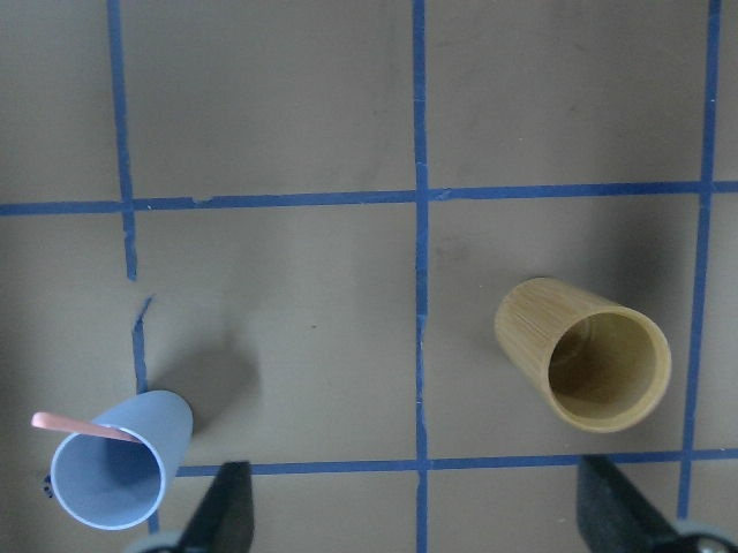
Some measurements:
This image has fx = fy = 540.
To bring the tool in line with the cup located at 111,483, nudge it left.
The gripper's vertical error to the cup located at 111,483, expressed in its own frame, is 5.1 in down.
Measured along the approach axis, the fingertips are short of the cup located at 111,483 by 9.5 in.
